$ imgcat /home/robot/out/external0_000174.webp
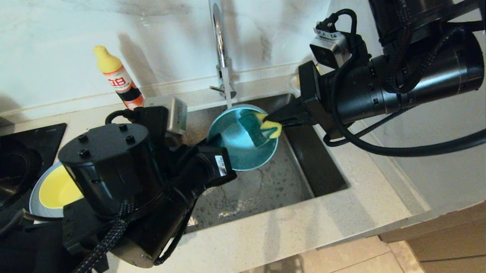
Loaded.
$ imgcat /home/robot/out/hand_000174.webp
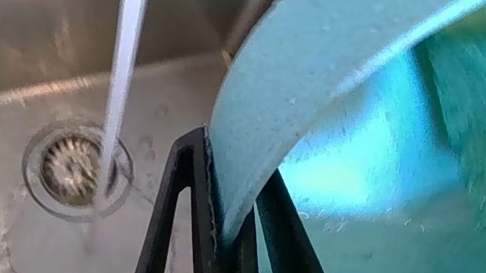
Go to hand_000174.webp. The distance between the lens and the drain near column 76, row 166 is 21.1 inches.
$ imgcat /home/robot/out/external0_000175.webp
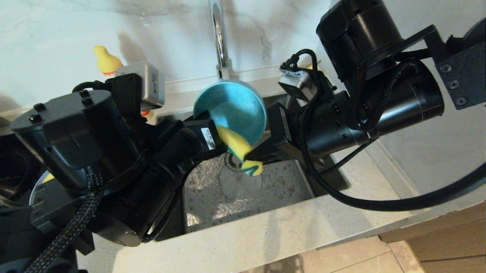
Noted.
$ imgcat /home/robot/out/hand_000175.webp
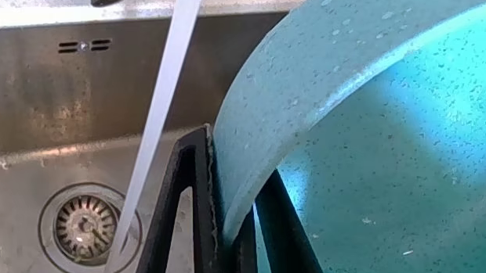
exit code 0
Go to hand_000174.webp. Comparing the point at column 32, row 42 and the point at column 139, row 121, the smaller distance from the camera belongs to the point at column 32, row 42.
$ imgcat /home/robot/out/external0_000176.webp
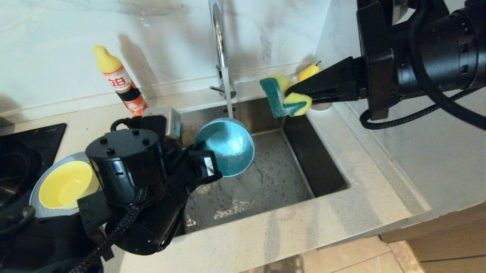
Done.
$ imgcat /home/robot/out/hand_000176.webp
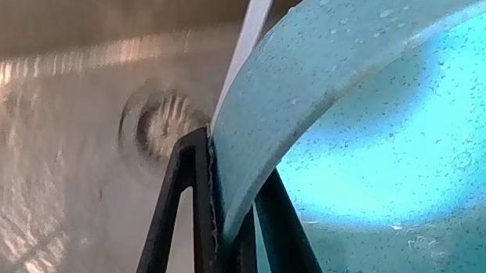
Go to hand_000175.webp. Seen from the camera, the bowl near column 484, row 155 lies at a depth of 7.0 inches.
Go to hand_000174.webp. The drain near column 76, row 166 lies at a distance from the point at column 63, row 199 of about 1.6 inches.
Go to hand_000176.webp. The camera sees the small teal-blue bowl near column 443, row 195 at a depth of 7.2 inches.
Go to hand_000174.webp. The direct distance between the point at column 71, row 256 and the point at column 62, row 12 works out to 9.5 inches.
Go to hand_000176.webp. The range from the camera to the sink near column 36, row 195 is 18.0 inches.
